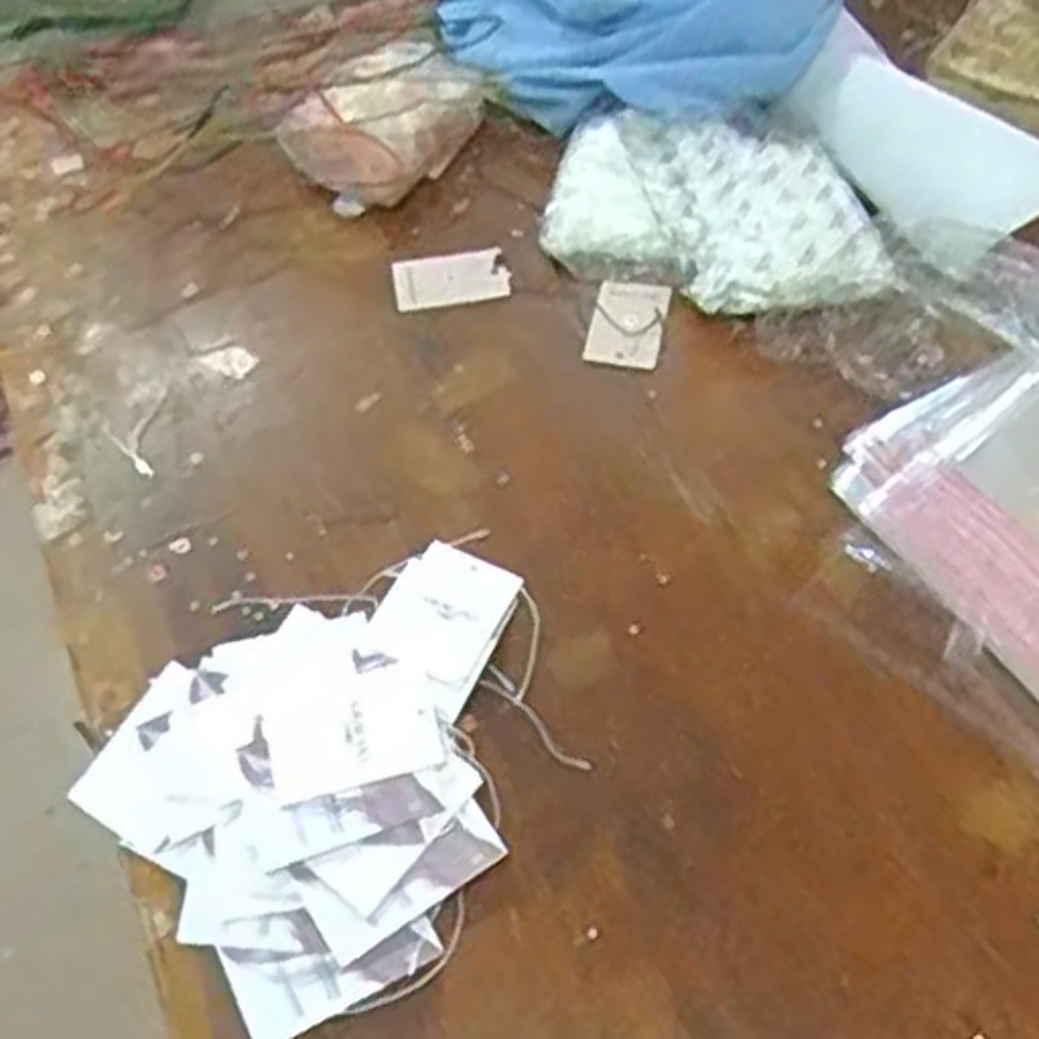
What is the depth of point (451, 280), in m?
0.872
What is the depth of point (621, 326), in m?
0.846
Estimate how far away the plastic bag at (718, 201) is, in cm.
86.8
